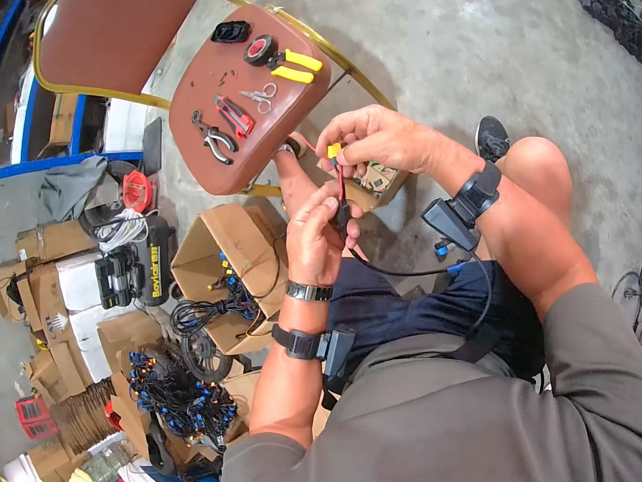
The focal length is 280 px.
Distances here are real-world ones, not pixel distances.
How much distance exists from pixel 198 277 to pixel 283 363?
0.811m

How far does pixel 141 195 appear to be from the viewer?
4.328 ft

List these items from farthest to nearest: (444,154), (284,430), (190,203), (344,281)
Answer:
1. (190,203)
2. (344,281)
3. (284,430)
4. (444,154)

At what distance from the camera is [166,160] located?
1330mm

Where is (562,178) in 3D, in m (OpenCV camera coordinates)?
(0.295, -0.084, 0.238)

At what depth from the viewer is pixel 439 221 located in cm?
29.0

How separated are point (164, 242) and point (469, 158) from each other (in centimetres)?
141.6

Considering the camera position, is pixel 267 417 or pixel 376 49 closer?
pixel 267 417

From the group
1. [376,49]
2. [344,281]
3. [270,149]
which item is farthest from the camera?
[376,49]

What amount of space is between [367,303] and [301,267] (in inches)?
9.48

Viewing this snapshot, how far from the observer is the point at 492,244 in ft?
0.890

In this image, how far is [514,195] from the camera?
234mm

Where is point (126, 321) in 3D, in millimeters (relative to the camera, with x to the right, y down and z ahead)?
(-1256, 484, 1400)

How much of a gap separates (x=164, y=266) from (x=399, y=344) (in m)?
1.335

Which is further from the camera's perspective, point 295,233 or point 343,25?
point 343,25

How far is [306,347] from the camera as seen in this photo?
33.1cm

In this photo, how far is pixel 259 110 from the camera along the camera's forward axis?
18.04 inches

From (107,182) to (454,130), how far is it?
179.9cm

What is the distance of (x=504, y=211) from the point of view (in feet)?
0.786

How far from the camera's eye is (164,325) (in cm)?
154.6

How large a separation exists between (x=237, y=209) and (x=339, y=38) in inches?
27.30

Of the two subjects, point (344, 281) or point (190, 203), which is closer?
point (344, 281)

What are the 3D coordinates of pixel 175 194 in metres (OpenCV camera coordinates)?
(-0.799, -0.258, 1.357)
